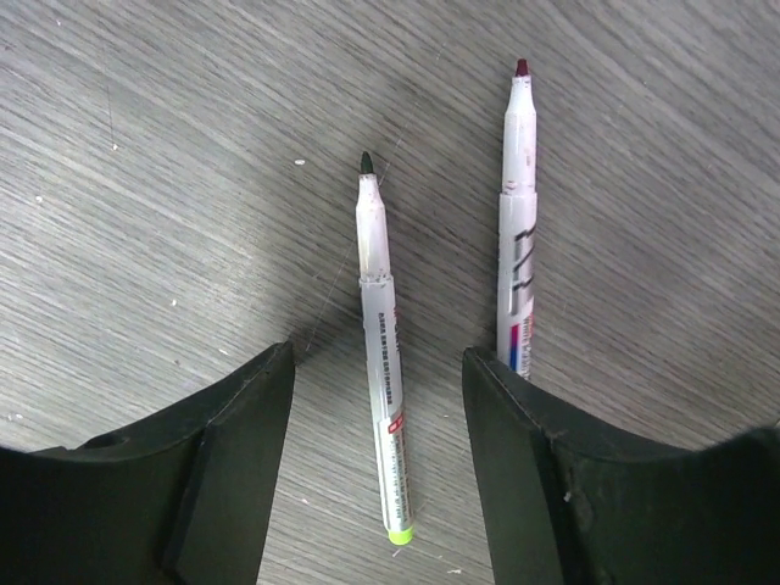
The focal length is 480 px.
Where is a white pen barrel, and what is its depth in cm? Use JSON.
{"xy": [380, 326], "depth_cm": 13.9}
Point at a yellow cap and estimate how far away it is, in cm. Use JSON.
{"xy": [399, 539], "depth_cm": 17.0}
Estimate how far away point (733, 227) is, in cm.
14.1
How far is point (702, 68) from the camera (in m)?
0.12
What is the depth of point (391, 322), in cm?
14.0
